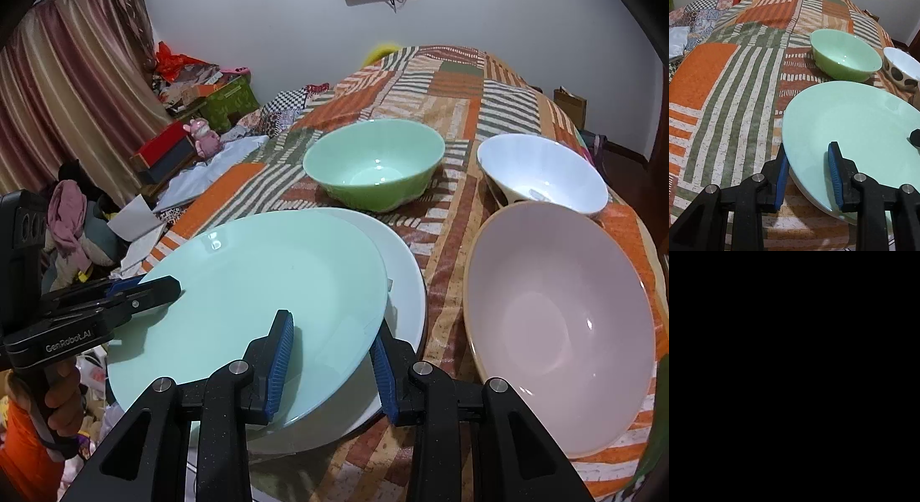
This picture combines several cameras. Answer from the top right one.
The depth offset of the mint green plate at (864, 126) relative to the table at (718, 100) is -59 millimeters.
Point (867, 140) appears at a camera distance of 145 millimeters.
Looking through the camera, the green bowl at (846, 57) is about 306 millimeters away.
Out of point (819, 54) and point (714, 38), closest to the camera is point (819, 54).
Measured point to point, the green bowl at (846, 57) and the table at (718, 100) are 264 millimeters apart.
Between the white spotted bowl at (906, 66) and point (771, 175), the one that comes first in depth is point (771, 175).
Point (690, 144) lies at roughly 172 millimeters from the camera.
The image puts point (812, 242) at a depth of 126 millimeters.
